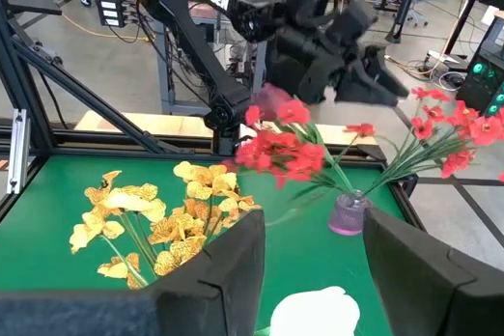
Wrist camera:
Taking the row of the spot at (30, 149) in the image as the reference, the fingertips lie below it.
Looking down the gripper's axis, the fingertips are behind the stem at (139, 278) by 8.8 cm.
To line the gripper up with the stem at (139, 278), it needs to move 11.1 cm to the left.
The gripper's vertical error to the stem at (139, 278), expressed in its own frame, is 9.5 cm down.
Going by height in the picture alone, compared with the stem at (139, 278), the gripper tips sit higher.
